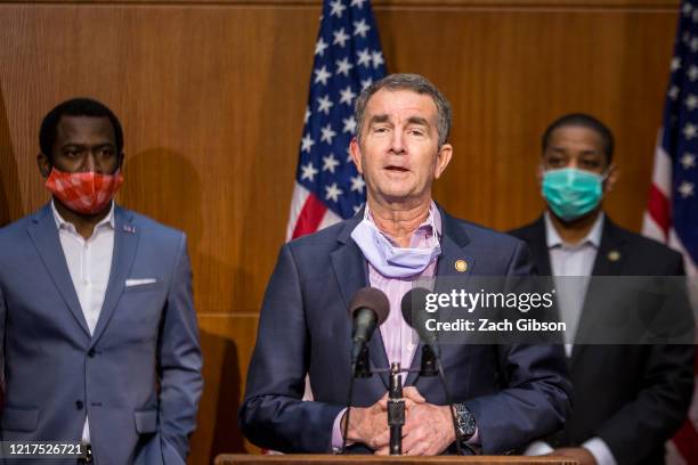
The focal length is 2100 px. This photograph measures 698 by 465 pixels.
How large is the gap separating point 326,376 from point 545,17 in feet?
14.4

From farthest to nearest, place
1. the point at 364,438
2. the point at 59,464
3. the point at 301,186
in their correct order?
the point at 301,186, the point at 59,464, the point at 364,438

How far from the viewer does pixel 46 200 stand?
8.87 metres

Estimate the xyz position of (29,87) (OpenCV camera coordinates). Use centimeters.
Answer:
(-135, -62, 888)

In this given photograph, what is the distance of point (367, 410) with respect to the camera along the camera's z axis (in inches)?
192

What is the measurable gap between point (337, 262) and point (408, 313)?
99 centimetres

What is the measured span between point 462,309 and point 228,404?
13.3ft

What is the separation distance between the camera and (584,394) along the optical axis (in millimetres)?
7758

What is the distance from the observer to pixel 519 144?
9.51 m

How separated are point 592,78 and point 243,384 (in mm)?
2096

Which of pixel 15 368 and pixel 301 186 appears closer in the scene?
pixel 15 368

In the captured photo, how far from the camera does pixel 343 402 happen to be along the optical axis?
5.32 metres

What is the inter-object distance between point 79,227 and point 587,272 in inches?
80.4

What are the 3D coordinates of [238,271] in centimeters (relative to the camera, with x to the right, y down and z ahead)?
(-49, 18, 934)

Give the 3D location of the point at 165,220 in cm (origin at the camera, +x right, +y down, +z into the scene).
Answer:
(-80, -5, 921)

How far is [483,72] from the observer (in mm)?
9477

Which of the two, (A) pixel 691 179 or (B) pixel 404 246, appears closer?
(B) pixel 404 246

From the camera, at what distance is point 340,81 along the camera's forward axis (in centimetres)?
865

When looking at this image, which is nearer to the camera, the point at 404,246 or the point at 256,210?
the point at 404,246

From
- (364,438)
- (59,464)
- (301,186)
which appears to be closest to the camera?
(364,438)

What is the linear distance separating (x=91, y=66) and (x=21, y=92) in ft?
1.19

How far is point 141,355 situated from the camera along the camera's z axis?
23.5 feet

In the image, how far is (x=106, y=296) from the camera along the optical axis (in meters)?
7.09
